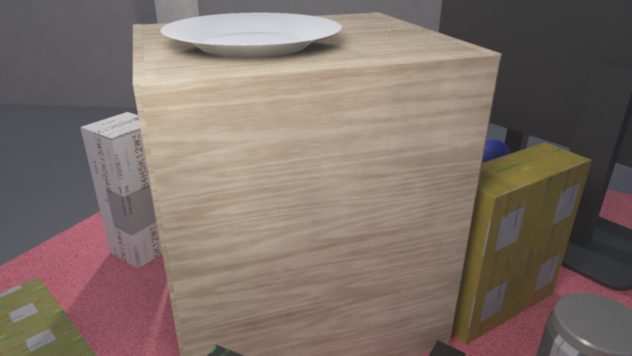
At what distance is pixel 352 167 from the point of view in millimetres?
409

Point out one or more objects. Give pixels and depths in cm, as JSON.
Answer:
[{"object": "plate", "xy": [251, 33], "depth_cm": 47.0}, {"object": "box", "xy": [123, 188], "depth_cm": 63.5}]

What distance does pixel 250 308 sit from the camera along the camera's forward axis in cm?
44.0

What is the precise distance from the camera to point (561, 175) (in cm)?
52.9

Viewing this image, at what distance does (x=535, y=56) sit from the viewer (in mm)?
724

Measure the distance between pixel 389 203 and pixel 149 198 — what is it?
15.07 inches

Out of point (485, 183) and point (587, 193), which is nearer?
point (485, 183)

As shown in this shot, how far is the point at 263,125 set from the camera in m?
0.366

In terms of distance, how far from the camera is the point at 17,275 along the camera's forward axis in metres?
0.678

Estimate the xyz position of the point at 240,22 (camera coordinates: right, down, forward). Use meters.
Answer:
(-0.076, -0.158, 0.486)

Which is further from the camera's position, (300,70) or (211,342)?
(211,342)

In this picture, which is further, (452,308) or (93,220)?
(93,220)

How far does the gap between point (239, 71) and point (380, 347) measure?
1.103 ft

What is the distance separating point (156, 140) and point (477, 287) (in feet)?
1.230

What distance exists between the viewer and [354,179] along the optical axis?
16.33 inches

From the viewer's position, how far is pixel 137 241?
2.225 feet

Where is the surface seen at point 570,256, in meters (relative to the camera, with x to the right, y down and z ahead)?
(0.375, 0.116, 0.705)

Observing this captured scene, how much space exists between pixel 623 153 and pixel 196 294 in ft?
1.978
